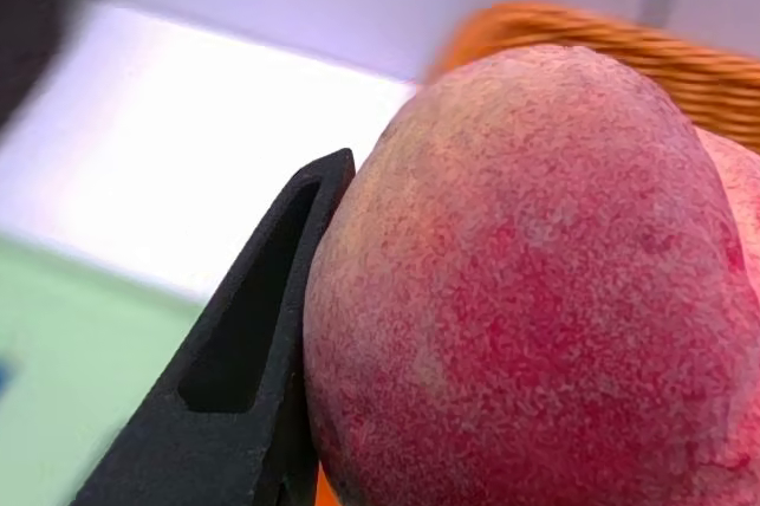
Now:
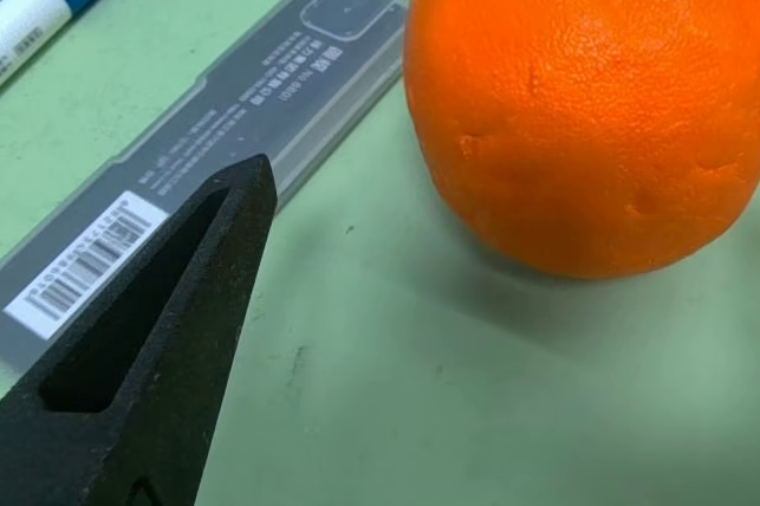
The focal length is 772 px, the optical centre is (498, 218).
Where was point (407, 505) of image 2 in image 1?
out of view
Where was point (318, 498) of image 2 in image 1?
out of view
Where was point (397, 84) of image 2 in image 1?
hidden
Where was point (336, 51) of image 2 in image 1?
hidden
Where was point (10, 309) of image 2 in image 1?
out of view
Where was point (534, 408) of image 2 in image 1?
out of view
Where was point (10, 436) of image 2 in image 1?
on the gripper
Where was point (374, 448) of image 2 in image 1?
out of view
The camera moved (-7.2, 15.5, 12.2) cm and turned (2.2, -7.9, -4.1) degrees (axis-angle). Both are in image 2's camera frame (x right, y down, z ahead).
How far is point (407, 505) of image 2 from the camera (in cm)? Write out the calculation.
Same point in image 1: out of view, so can't triangulate
Estimated depth ≈ 14.6 cm
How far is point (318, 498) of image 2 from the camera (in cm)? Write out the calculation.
Same point in image 1: out of view, so can't triangulate
Estimated depth ≈ 14.7 cm
